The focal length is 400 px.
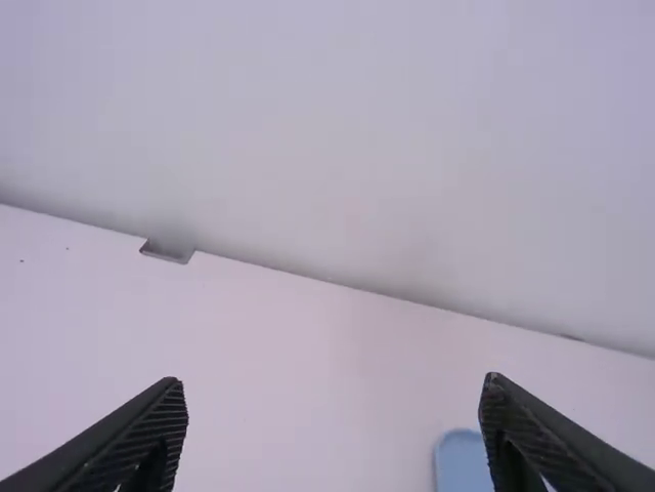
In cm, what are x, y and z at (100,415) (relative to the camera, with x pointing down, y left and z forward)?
(14.5, 20.1, 35.1)

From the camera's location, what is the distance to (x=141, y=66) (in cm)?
43.2

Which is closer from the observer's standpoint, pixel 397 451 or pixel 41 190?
pixel 397 451

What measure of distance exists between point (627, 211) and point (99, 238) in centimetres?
64.8

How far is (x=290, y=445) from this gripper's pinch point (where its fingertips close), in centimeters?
30.7

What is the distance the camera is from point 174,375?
15.55 inches

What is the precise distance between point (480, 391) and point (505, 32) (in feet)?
1.225

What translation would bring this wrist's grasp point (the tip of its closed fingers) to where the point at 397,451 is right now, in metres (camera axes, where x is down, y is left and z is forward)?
(0.155, -0.065, 0.284)

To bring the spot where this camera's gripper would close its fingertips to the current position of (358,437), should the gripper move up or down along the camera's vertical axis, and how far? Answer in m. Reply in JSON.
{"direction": "down", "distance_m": 0.144}

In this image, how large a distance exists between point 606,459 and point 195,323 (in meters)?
0.437

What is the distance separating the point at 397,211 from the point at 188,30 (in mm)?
301

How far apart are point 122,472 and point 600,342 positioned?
663 mm

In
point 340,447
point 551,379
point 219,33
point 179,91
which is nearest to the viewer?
point 340,447

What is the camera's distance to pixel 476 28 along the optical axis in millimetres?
376

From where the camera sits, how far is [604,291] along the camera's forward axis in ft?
1.701

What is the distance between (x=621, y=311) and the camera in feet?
1.747

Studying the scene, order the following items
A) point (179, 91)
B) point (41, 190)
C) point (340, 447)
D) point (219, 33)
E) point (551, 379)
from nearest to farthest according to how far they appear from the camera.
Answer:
1. point (340, 447)
2. point (219, 33)
3. point (179, 91)
4. point (551, 379)
5. point (41, 190)

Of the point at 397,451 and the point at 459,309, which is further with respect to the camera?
the point at 459,309

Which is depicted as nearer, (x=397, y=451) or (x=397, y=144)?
(x=397, y=451)

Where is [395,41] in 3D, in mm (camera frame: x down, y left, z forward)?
(-204, -65, 390)

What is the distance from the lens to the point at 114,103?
1.512 ft

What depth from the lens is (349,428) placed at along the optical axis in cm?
38.8

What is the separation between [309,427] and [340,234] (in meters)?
0.240

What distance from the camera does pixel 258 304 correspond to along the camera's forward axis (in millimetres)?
489

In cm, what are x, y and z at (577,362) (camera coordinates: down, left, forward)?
(14.6, -32.5, 51.9)

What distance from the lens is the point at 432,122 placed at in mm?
428

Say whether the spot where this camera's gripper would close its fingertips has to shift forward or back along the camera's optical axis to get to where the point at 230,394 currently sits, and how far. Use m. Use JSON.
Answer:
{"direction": "forward", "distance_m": 0.296}
